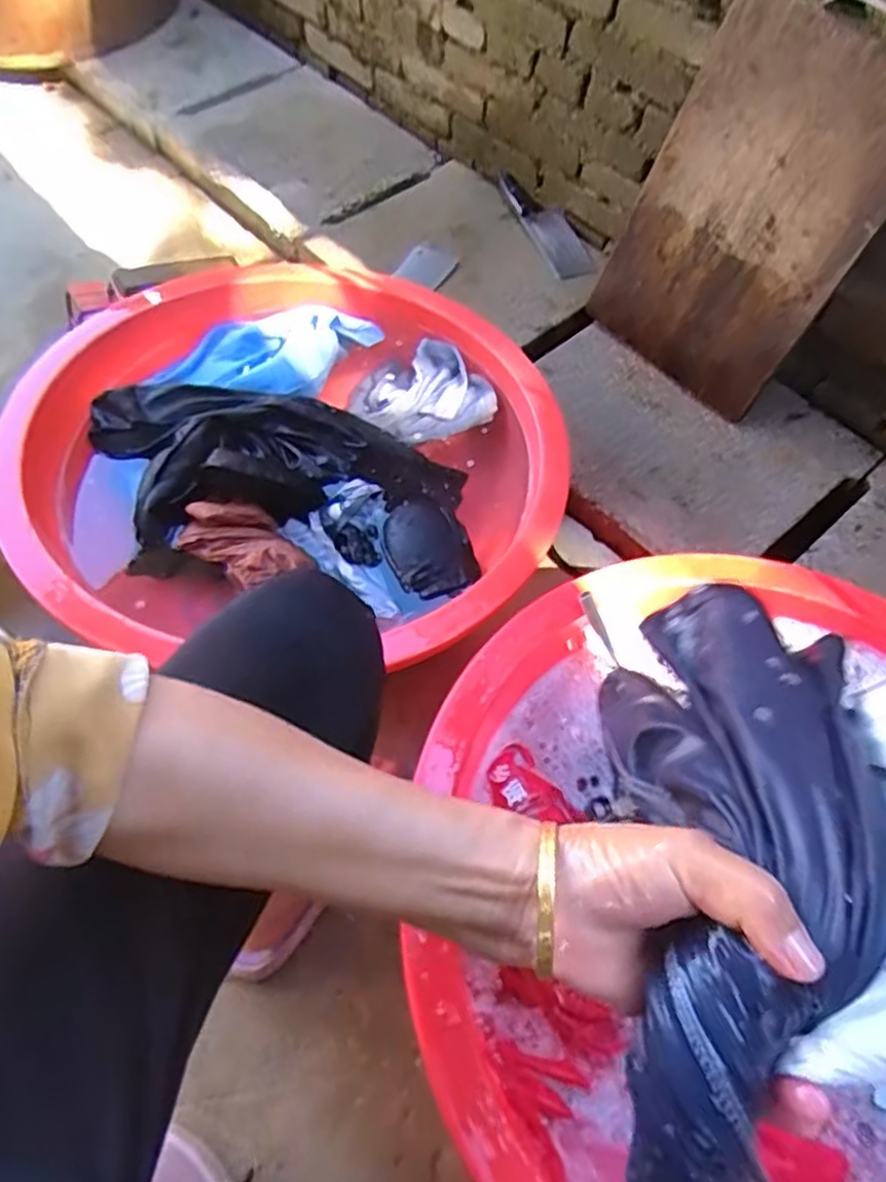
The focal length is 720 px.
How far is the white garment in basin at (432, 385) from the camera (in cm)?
105.0
